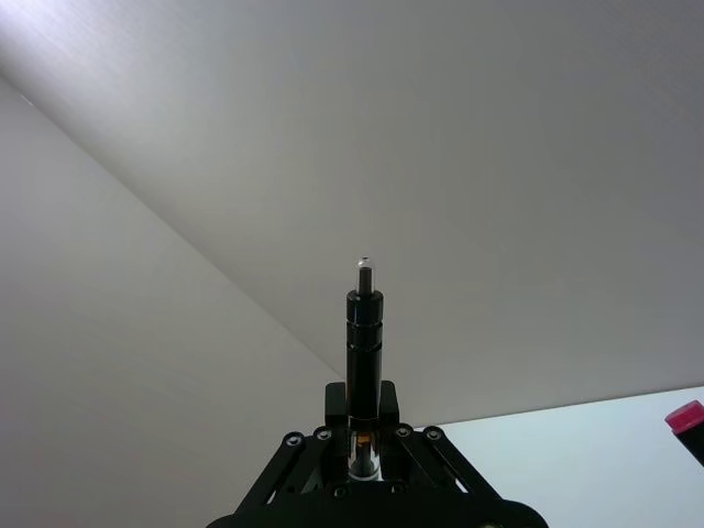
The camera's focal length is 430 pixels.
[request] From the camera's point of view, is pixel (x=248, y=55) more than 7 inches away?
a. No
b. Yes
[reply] b. Yes
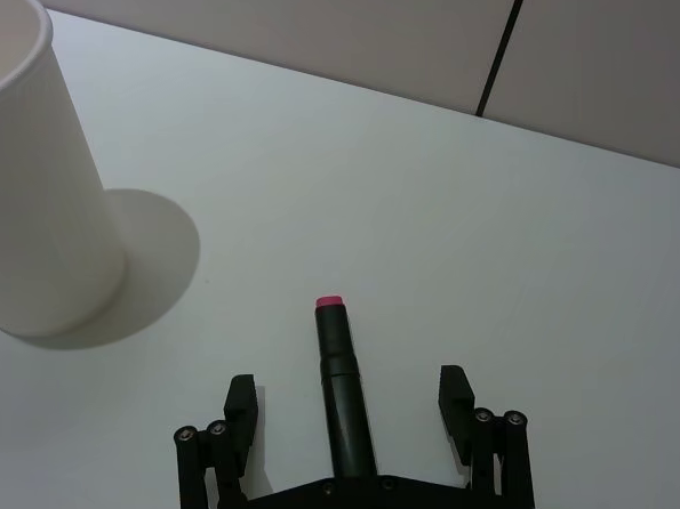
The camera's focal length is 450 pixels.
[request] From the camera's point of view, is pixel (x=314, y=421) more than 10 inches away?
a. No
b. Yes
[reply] a. No
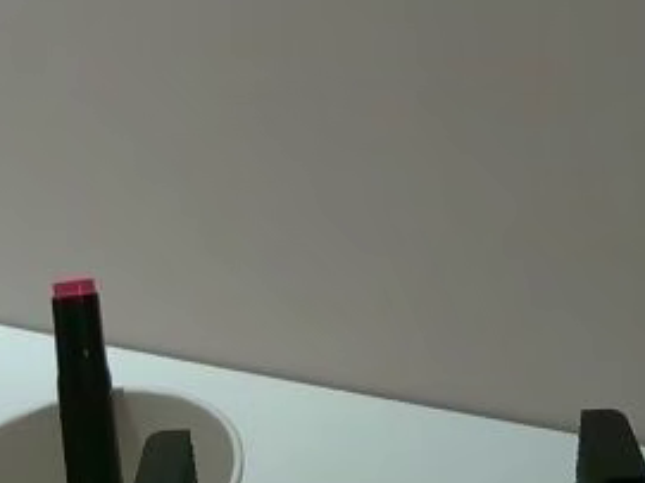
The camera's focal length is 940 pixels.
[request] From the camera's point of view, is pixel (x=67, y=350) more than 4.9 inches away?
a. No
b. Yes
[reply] b. Yes
